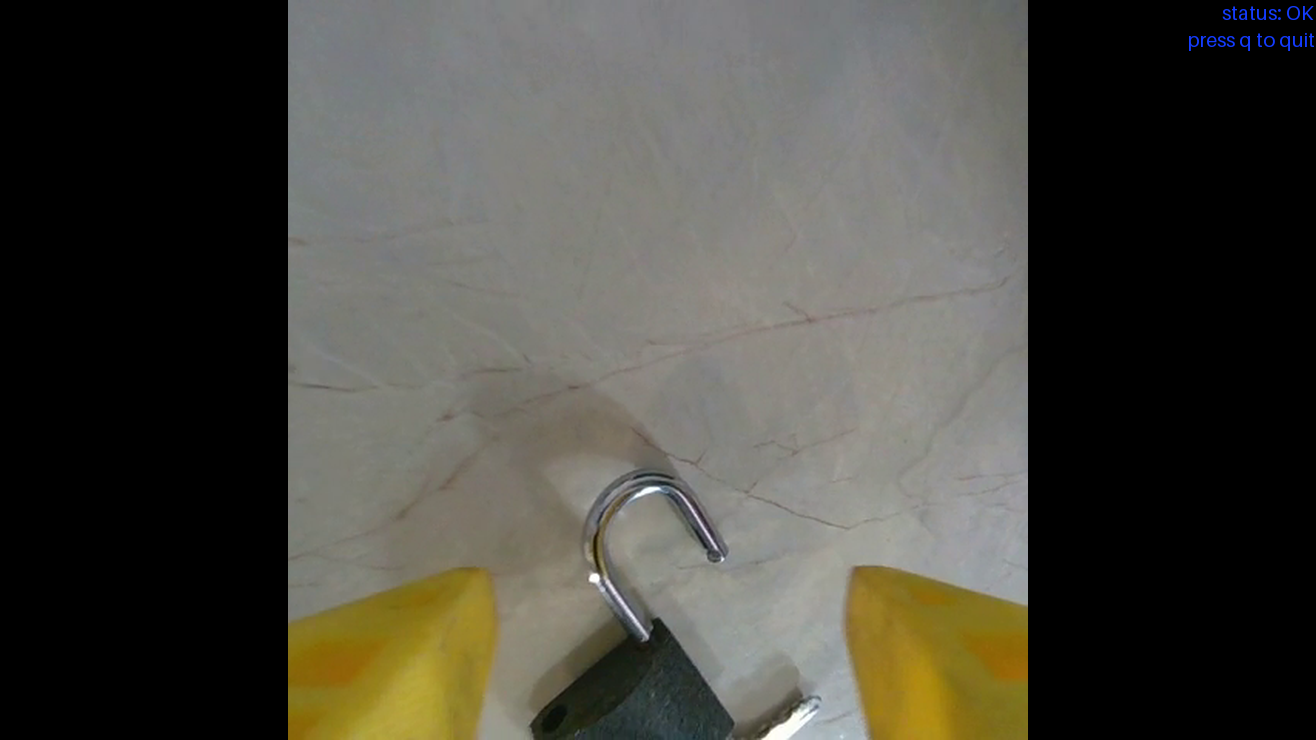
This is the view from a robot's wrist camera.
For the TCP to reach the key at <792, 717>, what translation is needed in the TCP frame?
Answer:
29 mm to the right, 63 mm down and 23 mm forward, relative to the hand.
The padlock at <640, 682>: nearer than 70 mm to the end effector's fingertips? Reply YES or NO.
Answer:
YES
